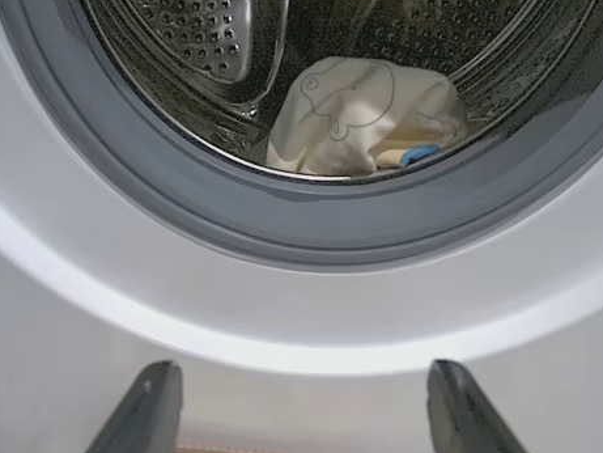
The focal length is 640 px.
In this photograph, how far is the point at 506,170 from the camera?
0.351m

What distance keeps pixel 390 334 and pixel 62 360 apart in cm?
21.9

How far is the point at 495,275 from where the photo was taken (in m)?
0.385

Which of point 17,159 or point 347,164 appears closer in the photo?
point 17,159

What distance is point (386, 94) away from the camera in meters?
0.426

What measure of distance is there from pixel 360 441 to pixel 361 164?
0.656 feet

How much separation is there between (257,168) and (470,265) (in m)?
0.147

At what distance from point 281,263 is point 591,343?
199 millimetres

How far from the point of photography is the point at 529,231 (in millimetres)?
368

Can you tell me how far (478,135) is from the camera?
1.290ft

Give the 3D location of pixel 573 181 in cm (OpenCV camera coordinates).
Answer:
(14.9, -2.4, 35.1)

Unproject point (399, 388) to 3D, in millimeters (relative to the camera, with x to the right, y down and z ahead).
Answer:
(66, 110, 422)

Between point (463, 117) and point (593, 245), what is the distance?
114 mm

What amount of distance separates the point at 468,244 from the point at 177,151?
18.0 centimetres

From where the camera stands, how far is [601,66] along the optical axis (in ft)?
1.050

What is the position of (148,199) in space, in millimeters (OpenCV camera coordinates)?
(-87, -14, 366)

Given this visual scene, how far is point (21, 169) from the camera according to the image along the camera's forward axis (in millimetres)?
357

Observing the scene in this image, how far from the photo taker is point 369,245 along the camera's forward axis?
0.380 meters

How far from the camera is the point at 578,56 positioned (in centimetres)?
34.3
